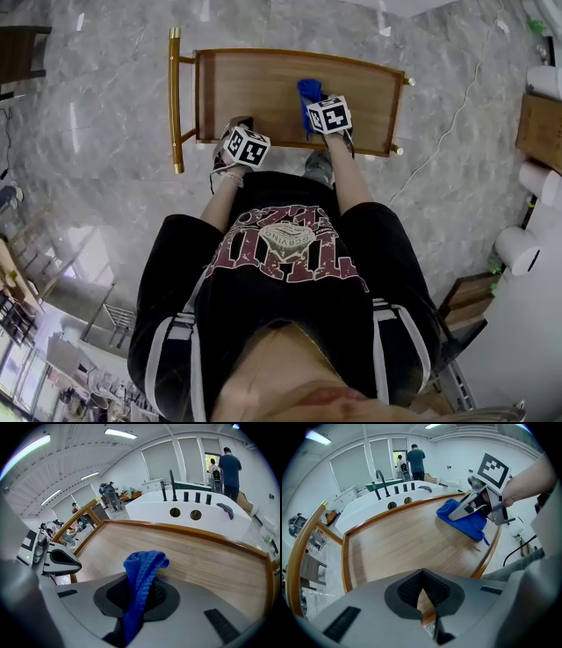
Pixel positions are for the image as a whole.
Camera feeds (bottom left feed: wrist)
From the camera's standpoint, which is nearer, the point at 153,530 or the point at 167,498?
the point at 153,530

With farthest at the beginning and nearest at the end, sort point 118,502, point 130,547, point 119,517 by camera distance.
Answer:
point 118,502 > point 119,517 > point 130,547

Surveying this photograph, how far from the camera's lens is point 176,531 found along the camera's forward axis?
0.447 feet

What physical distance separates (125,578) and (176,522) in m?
0.760

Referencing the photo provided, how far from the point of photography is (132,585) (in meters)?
0.075

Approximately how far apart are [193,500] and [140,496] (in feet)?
2.973

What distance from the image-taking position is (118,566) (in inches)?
5.54

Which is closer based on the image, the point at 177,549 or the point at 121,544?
the point at 177,549

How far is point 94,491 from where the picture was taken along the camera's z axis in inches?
149.92

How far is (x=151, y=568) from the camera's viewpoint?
76 mm

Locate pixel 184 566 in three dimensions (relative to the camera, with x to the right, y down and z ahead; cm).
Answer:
(7.6, 4.4, 9.4)

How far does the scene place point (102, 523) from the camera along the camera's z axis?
338 millimetres

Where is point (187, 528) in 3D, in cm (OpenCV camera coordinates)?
(10.3, -2.4, 12.1)

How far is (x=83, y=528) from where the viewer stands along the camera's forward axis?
10.498 feet

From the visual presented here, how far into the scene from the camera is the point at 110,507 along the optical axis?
3451 millimetres

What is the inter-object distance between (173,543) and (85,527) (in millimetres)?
4541
